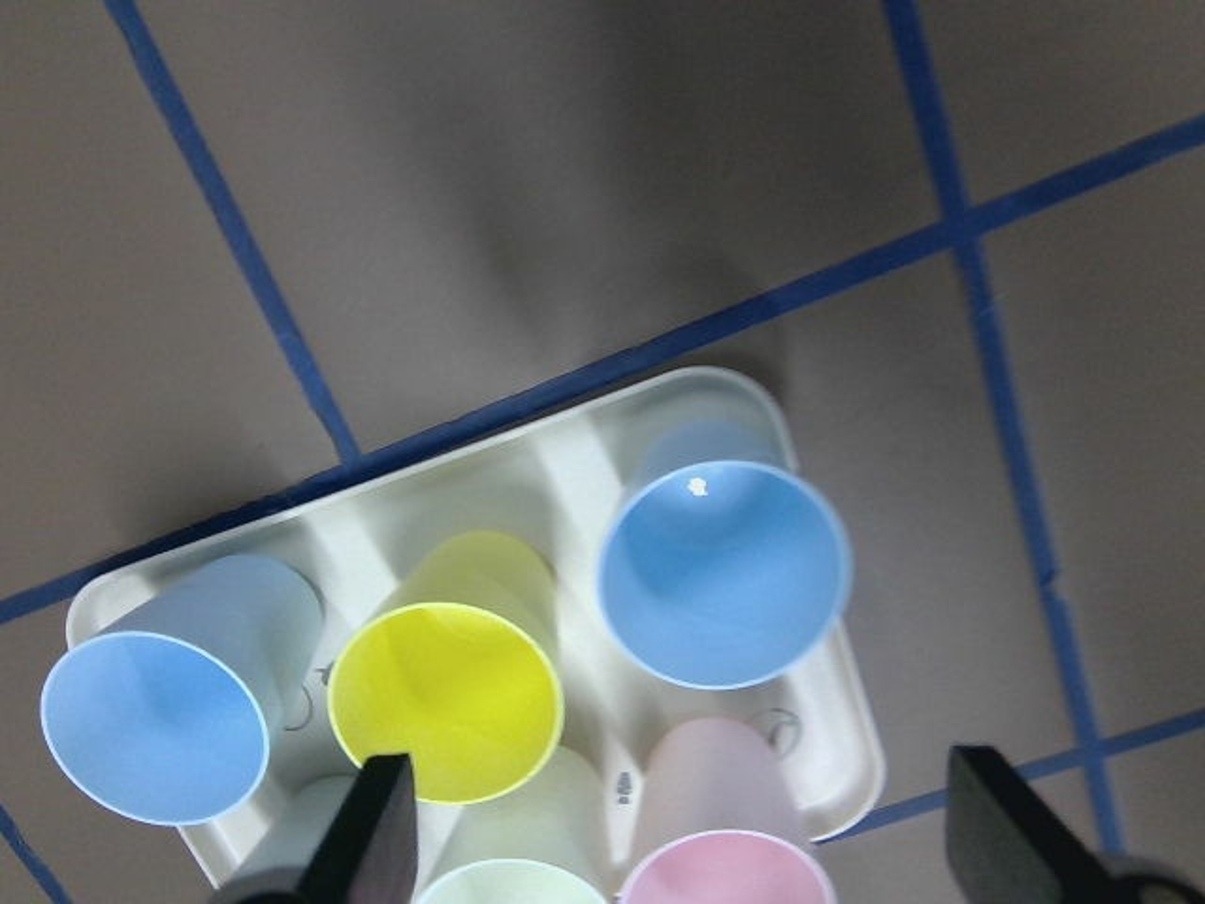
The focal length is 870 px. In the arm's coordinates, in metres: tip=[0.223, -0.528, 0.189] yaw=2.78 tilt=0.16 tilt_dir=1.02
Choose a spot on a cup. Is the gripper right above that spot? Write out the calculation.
Cup: pixel (164, 707)
Spot straight below the gripper: (657, 483)
Error right in the image: about -0.168 m
Error up in the image: about -0.059 m
Image right, in the arm's axes = (cos(yaw), sin(yaw)) = (cos(2.78), sin(2.78)) = (-0.935, 0.354)
Image up, in the arm's axes = (-sin(yaw), cos(yaw)) = (-0.354, -0.935)
Move = error right * image right + error up * image up = -0.168 * (-0.935, 0.354) + (-0.059) * (-0.354, -0.935) = (0.178, -0.004) m
Target = tip + move = (0.223, -0.528) + (0.178, -0.004) = (0.401, -0.532) m
Distance to move = sqrt(0.178^2 + (-0.004)^2) = 0.178 m
Lined up (within 0.02 m)? 0.178 >= 0.02, so no
